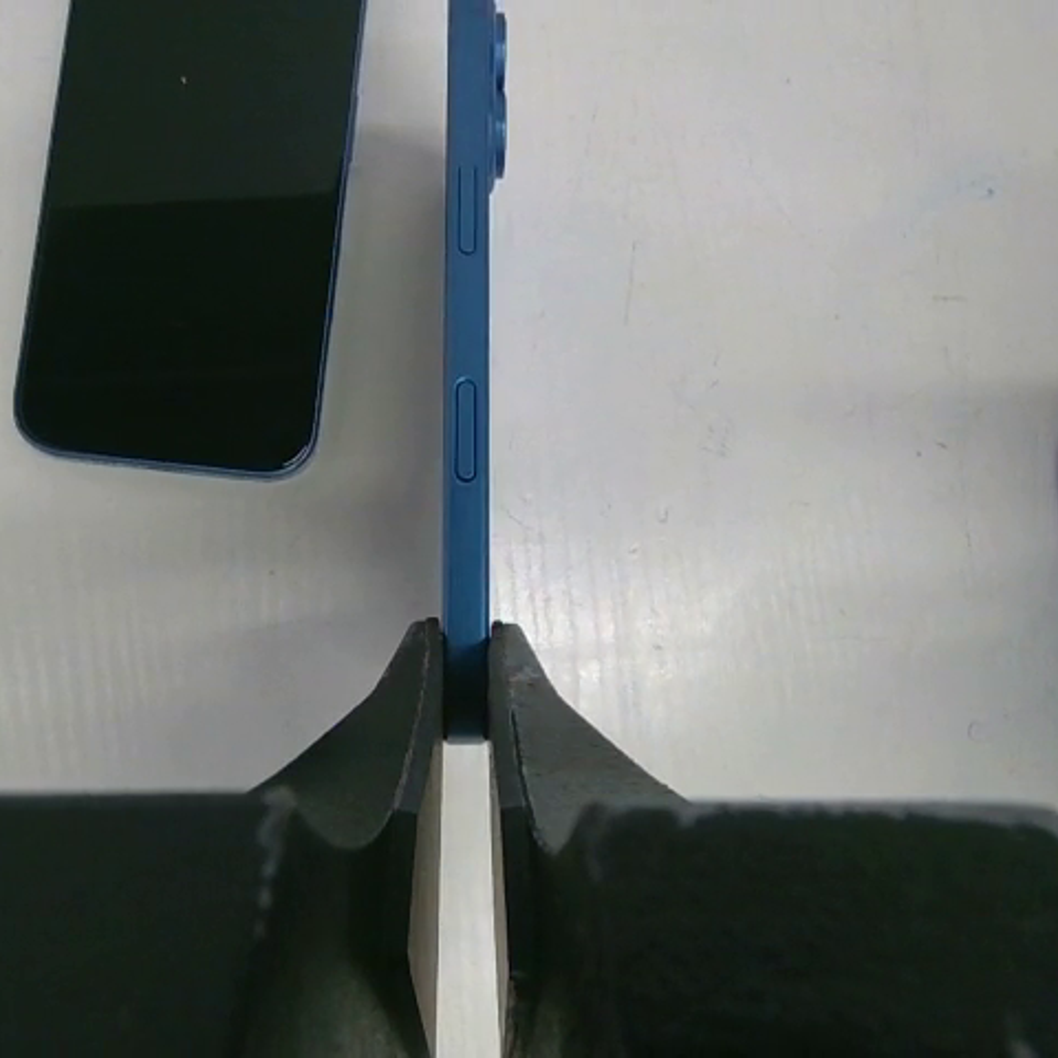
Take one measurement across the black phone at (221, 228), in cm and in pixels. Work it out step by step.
Real size ≈ 6.8 cm
Opposite edges: (42, 207), (338, 243)
Apparent size = √((338 − 42)² + (243 − 207)²) = 298 px
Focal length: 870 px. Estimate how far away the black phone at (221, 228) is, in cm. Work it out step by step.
Depth = focal length × real size ÷ apparent size = 870 × 6.8 ÷ 298 = 19.9 cm
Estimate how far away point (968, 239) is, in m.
0.237
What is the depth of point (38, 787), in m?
0.191
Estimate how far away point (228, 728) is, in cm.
19.7
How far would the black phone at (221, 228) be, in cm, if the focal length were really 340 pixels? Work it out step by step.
Depth = focal length × real size ÷ apparent size = 340 × 6.8 ÷ 298 = 7.8 cm
